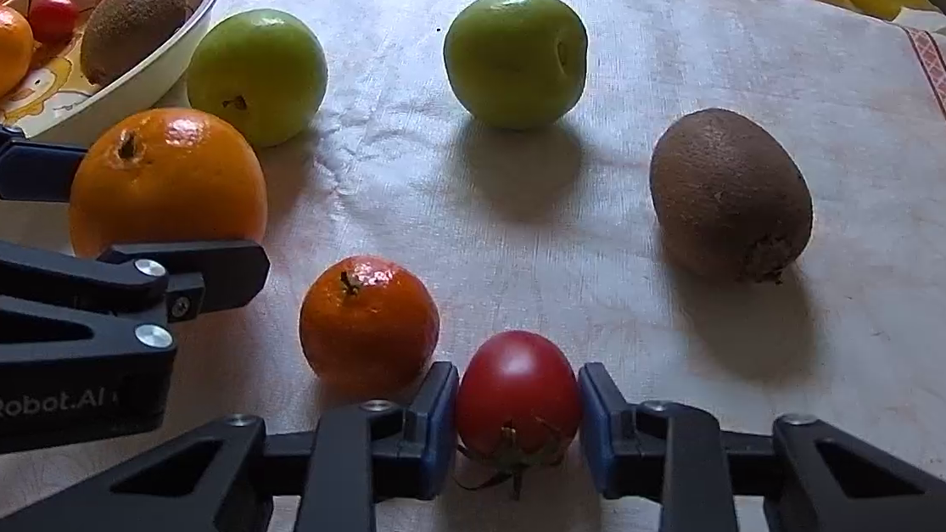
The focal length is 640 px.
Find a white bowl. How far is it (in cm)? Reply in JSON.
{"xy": [68, 118], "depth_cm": 19.7}
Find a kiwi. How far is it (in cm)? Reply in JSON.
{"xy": [732, 198], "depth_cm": 17.5}
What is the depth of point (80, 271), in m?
0.101
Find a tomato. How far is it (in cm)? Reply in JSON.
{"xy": [520, 389], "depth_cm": 12.7}
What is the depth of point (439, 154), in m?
0.233
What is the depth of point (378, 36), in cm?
29.0
